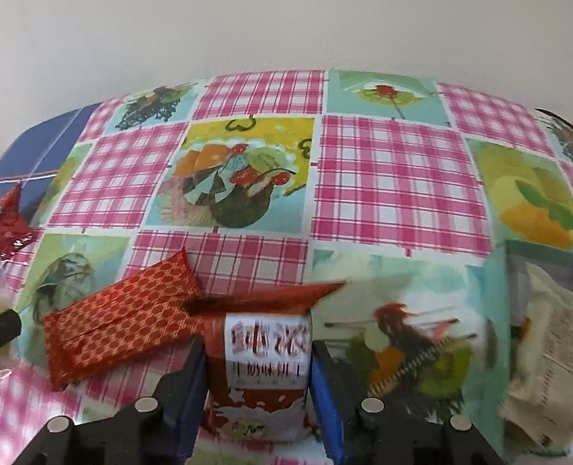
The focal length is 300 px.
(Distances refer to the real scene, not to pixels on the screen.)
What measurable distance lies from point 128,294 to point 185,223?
0.062 meters

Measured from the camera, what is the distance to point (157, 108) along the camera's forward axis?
29.2 centimetres

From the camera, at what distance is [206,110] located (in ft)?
0.893

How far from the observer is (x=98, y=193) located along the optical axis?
0.766 feet

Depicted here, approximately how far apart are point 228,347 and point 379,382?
85mm

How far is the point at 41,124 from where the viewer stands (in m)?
0.392

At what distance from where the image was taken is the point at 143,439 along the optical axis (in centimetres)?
5.6

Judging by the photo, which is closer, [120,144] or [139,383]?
[139,383]

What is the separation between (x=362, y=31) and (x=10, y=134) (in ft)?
2.411

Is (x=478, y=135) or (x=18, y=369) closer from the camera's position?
(x=18, y=369)

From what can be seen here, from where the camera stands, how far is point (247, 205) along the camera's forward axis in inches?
7.97

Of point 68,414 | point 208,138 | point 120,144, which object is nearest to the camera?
point 68,414

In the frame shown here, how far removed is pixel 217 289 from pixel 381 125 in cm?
18.2

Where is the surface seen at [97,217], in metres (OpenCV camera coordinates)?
(-0.156, -0.016, 0.217)

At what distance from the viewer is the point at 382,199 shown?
0.193 meters

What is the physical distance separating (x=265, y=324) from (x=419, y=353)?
0.094 metres

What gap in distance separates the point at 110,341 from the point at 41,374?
0.077m

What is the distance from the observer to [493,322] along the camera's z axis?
5.09 inches

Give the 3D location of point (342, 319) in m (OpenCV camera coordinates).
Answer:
(0.031, 0.046, 0.156)

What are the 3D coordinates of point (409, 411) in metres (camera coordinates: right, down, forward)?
(0.064, 0.087, 0.124)

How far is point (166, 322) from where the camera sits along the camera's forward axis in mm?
155

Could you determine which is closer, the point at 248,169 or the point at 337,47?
the point at 248,169

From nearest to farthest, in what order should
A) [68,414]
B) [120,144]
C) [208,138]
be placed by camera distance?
[68,414]
[208,138]
[120,144]
